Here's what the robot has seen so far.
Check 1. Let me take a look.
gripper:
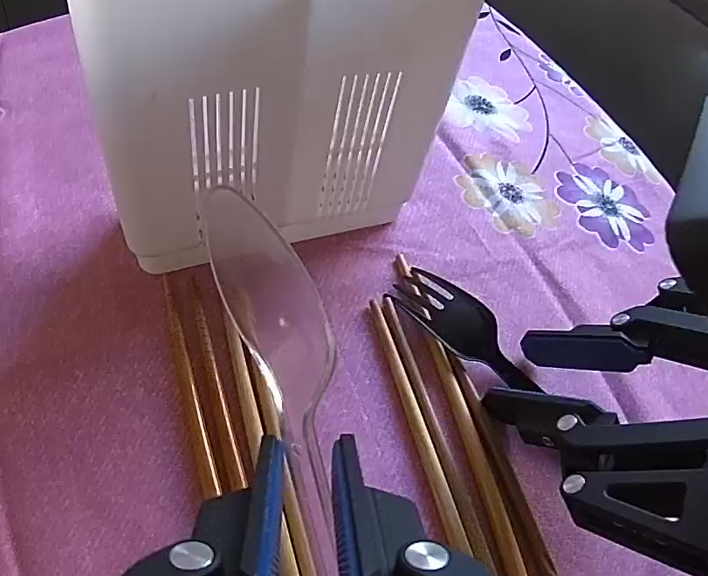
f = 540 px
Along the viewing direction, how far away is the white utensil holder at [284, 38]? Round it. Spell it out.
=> fifteen centimetres
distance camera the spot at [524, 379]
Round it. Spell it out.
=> twenty-three centimetres
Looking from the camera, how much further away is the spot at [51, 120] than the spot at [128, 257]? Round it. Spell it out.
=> five centimetres
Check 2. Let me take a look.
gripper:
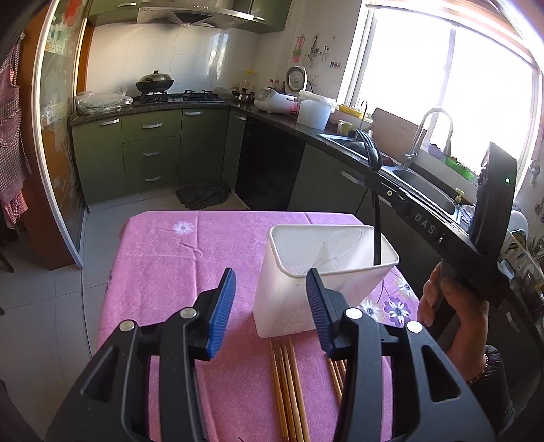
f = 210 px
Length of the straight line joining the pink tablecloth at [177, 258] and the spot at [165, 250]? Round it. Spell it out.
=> three centimetres
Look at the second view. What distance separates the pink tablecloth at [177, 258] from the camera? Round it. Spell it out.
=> thirty-three centimetres
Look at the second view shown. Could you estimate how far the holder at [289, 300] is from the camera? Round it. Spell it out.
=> eighteen centimetres
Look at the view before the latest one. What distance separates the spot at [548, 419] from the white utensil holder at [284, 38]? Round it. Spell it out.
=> sixteen centimetres
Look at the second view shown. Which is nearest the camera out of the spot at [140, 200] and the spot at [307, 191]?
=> the spot at [307, 191]
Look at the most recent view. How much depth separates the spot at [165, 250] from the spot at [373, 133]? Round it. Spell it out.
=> eighty centimetres
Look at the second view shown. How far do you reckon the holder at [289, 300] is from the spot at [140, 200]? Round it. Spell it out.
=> one hundred seventy-seven centimetres
